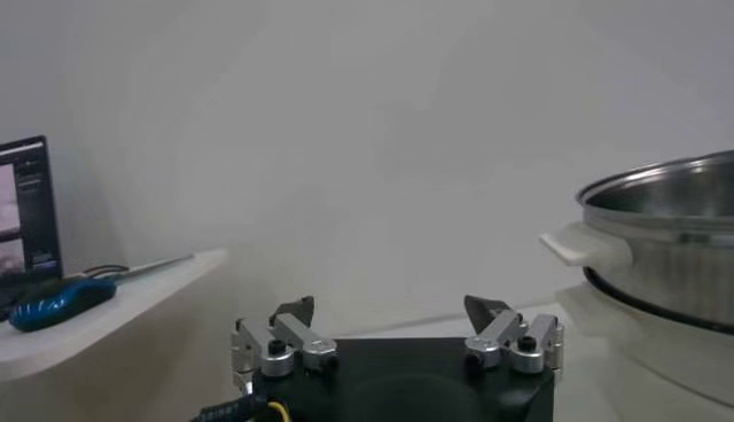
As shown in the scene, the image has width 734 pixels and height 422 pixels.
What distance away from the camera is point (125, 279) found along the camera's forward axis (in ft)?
1.751

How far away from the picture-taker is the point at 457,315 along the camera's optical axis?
0.659 m

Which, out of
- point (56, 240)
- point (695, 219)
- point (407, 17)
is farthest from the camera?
point (56, 240)

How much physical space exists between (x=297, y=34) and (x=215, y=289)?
1.590 ft

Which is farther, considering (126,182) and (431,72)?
(126,182)

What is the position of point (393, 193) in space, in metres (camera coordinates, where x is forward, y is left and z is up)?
(0.644, -0.040, 0.036)

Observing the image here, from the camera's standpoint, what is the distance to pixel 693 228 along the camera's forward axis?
0.746 ft

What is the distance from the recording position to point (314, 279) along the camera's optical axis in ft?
2.255

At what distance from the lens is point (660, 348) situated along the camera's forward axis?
26.8 cm

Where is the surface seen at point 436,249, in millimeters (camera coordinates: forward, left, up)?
(650, -113, -60)

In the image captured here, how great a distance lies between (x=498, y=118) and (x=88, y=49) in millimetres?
738

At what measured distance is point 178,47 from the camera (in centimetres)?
65.6

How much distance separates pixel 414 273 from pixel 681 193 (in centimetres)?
38.8

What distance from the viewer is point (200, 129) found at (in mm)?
672

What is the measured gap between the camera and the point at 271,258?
2.271 ft

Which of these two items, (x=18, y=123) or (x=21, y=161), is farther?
(x=18, y=123)

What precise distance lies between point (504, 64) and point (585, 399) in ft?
1.552
